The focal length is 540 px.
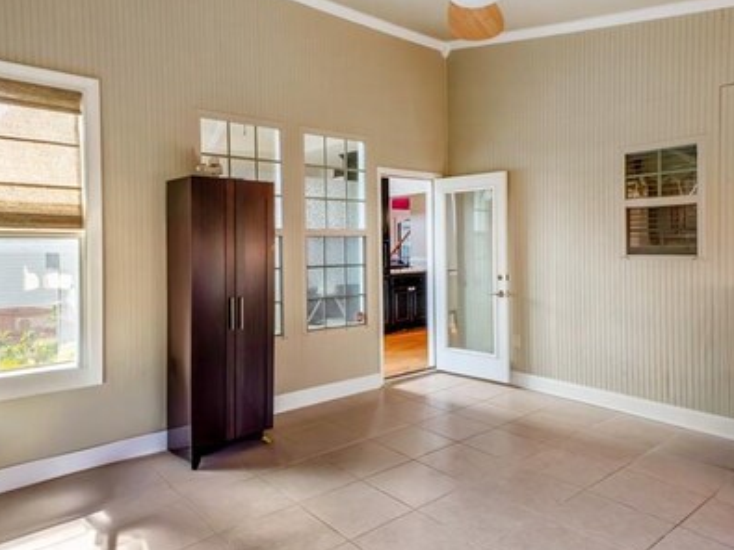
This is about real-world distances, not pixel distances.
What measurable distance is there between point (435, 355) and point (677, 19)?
12.9 ft

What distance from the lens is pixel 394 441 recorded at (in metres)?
4.11

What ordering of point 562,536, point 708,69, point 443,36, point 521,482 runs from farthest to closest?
1. point 443,36
2. point 708,69
3. point 521,482
4. point 562,536

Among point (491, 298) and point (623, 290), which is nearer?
point (623, 290)

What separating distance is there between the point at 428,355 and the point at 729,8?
14.5 feet

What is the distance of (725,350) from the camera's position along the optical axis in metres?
4.21

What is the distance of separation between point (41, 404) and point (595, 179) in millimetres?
4631

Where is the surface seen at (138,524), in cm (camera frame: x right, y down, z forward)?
(-123, 133, 292)

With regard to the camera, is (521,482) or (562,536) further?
(521,482)

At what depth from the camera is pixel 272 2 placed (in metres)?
4.35

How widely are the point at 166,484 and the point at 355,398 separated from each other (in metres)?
2.09

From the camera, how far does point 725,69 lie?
13.2 ft

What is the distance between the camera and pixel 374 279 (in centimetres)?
541

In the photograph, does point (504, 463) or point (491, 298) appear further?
point (491, 298)

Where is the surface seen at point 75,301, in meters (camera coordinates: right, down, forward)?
(-1.93, 0.17, 3.48)

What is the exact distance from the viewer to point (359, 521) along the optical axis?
2981mm

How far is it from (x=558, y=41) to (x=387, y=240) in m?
4.45

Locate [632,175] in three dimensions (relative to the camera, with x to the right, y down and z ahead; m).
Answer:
(2.25, -0.86, 4.61)

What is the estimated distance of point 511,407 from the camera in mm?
4889

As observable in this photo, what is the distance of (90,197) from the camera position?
343 centimetres

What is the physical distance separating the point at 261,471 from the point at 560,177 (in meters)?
3.64

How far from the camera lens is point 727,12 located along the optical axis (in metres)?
3.99

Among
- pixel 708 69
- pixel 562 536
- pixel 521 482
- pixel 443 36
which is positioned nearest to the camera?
pixel 562 536
